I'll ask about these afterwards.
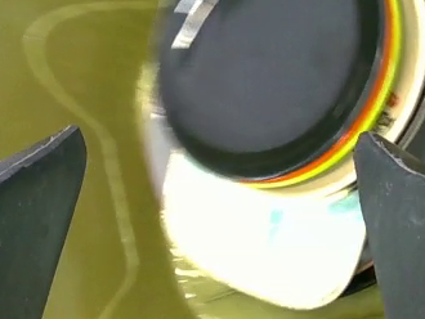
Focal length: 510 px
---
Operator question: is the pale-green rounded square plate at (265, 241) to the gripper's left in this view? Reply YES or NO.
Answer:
NO
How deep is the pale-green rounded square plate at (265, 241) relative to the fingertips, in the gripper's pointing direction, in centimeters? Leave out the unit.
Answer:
3.1
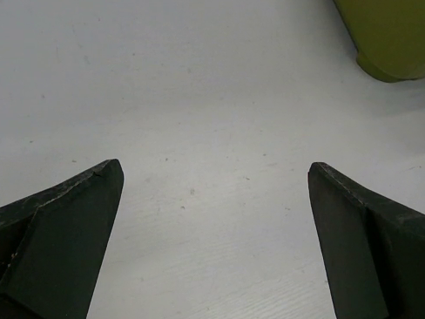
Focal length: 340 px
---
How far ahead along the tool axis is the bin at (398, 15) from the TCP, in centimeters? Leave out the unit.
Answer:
28.7
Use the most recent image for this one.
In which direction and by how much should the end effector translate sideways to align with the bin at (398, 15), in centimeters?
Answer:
right by 21.2
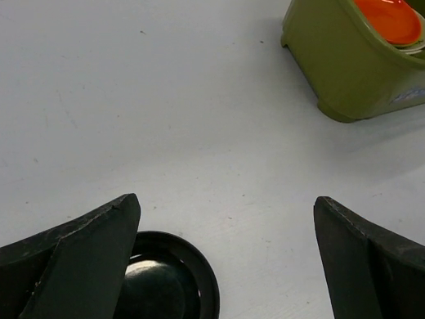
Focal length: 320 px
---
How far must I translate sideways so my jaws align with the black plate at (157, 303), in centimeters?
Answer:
left by 7.8
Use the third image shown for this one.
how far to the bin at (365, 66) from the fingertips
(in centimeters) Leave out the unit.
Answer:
36.0
